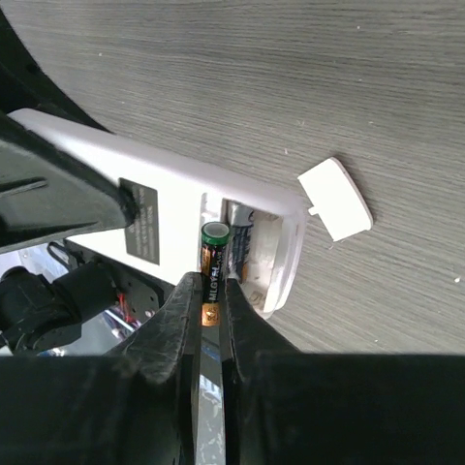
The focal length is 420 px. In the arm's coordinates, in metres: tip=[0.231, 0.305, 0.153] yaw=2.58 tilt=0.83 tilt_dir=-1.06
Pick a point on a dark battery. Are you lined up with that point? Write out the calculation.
Dark battery: pixel (213, 247)
Spot straight below the gripper: (384, 175)
Gap right in the image ≈ 0.006 m, after correcting for the viewing angle (in raw pixels, the point is left of the landing spot)
Gap up in the image ≈ 0.019 m, after correcting for the viewing angle (in raw pixels, the point is below the landing spot)
Image right, in the arm's axes = (cos(yaw), sin(yaw)) = (cos(2.58), sin(2.58)) = (-0.846, 0.533)
Image up, in the arm's axes = (-sin(yaw), cos(yaw)) = (-0.533, -0.846)
Move = gap right · image right + gap up · image up = 0.006 · (-0.846, 0.533) + 0.019 · (-0.533, -0.846) = (-0.015, -0.013) m
Target = tip + move = (0.231, 0.305) + (-0.015, -0.013) = (0.216, 0.292) m
Length of the move = √((-0.015)² + (-0.013)²) = 0.01985 m
Lined up (within 0.02 m)? 0.01985 < 0.02, so yes
